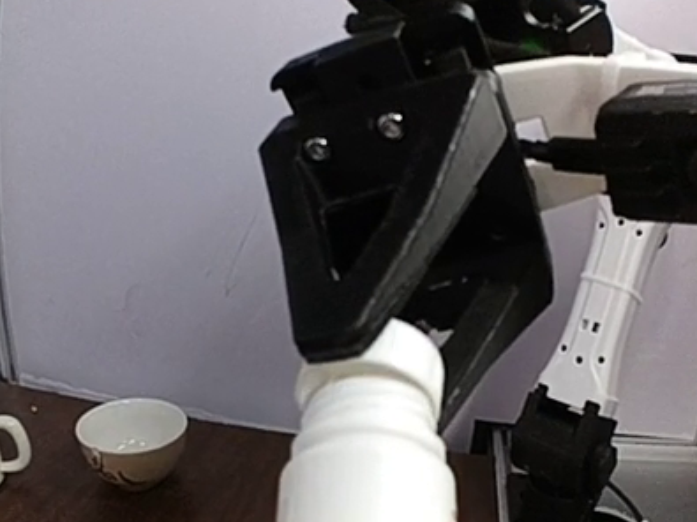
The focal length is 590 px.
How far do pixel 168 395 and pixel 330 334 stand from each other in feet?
2.43

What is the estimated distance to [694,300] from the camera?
24.85 inches

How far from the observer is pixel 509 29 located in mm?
240

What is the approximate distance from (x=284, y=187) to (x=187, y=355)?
66.5 cm

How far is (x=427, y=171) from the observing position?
12.8cm

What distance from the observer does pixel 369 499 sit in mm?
88

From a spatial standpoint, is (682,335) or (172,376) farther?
(172,376)

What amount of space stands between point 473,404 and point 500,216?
59.3 centimetres

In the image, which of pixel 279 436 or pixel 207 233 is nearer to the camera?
pixel 279 436

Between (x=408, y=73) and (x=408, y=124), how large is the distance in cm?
2.5

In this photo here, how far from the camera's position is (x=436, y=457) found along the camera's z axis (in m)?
0.10

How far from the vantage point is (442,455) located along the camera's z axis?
100 millimetres

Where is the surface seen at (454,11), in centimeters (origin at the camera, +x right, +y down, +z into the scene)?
(2.9, -6.9, 15.3)

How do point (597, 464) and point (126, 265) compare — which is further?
point (126, 265)

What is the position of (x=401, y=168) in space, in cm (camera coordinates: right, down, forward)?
(1.3, -2.3, 14.7)

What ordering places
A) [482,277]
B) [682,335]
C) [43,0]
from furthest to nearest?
[43,0] → [682,335] → [482,277]

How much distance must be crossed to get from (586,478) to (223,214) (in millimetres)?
506

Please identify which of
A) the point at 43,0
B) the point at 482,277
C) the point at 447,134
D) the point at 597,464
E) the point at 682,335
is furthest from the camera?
the point at 43,0

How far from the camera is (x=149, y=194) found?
73.1 cm

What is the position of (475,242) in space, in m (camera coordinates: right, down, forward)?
(0.038, -0.006, 0.174)

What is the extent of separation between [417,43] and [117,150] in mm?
657

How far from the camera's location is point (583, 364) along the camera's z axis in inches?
17.48

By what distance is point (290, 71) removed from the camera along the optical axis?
0.17 m
